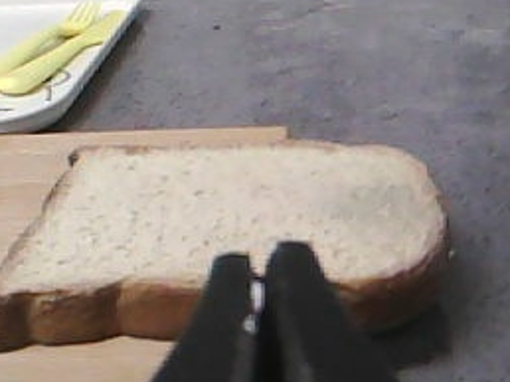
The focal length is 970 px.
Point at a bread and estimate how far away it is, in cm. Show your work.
Pixel: (127, 236)
Opposite edges: (10, 250), (445, 227)
Apparent span = √((445 - 10)² + (250 - 227)²) = 436 px
Physical span ≈ 13.7 cm
Depth = focal length × physical span / apparent span = 970 × 13.7 / 436 = 30.5 cm
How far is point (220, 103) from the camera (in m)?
0.522
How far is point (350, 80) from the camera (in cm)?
54.3
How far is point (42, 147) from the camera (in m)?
0.434
